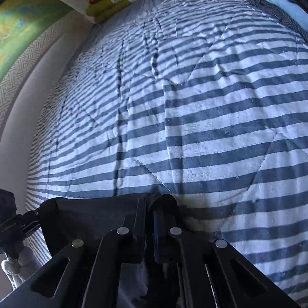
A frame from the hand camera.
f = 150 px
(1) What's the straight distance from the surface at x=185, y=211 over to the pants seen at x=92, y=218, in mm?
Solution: 120 mm
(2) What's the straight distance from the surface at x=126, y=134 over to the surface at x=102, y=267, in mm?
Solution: 154 mm
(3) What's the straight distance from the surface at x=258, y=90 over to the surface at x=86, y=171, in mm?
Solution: 248 mm
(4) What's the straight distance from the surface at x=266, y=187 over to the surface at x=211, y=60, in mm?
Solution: 150 mm
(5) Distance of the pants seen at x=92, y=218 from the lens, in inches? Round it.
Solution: 6 in
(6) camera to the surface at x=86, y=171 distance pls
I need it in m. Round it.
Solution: 0.21 m
